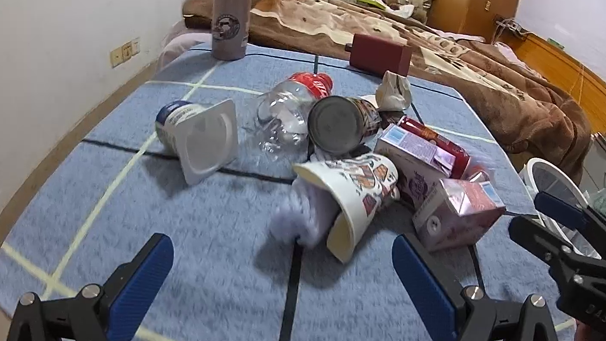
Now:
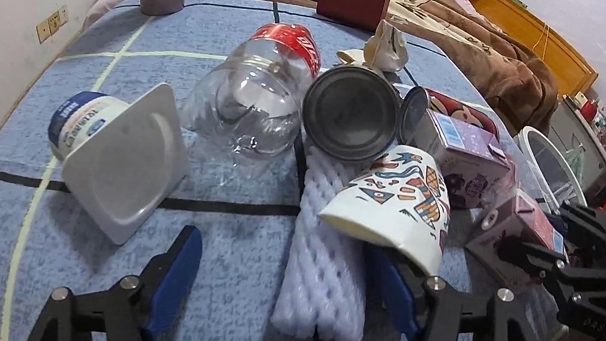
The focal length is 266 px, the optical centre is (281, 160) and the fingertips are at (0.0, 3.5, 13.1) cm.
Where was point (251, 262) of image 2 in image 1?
[265, 205]
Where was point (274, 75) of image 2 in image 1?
[293, 102]
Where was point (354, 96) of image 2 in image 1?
[337, 114]
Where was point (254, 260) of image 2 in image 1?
[267, 204]
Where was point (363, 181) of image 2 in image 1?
[330, 161]
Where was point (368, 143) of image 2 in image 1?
[345, 143]
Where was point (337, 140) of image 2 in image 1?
[326, 140]
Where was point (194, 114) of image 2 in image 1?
[245, 119]
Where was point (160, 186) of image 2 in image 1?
[220, 159]
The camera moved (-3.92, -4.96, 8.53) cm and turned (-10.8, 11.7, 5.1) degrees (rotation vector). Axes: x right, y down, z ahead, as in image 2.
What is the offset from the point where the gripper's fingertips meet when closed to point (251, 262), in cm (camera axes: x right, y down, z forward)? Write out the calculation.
Same point in image 1: (265, 205)
Lens distortion: small
With the camera's turn undone = (265, 205) rotated by (10.8, -11.7, -5.1) degrees = (212, 159)
Disparity in y = 159 - 262 = -103 px
Pixels from centre = 159 - 160 = -1 px
Depth = (focal length * move down - pixels from centre * move ahead) / disparity = (266 * (-4.96) - (-1) * 8.53) / (-103) = (-1319.36 - (-8.53)) / (-103) = -1310.83 / (-103) = 12.7 cm
Right of the camera: about -1.5 cm
Down from the camera: about 5.2 cm
From the fingertips = (right, down, depth) - fingertips = (-1.5, 5.2, 12.7) - (0.0, 3.5, 13.1) = (-1.5, 1.7, -0.4) cm
Between the fingers? maybe
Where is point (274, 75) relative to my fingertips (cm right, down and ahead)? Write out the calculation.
Same point in image 1: (293, 102)
Lens distortion: small
With the camera's turn undone = (293, 102) rotated by (10.8, -11.7, -5.1) degrees = (229, 47)
Disparity in x = 229 - 274 = -45 px
Pixels from centre = 229 - 281 = -52 px
Depth = (focal length * move right - pixels from centre * move ahead) / disparity = (266 * (-3.92) - (-52) * 8.53) / (-45) = (-1042.72 - (-443.56)) / (-45) = -599.16 / (-45) = 13.3 cm
Right of the camera: about -0.4 cm
Down from the camera: about -4.4 cm
From the fingertips = (right, down, depth) - fingertips = (-0.4, -4.4, 13.3) - (0.0, 3.5, 13.1) = (-0.4, -7.9, 0.2) cm
Between the fingers? no
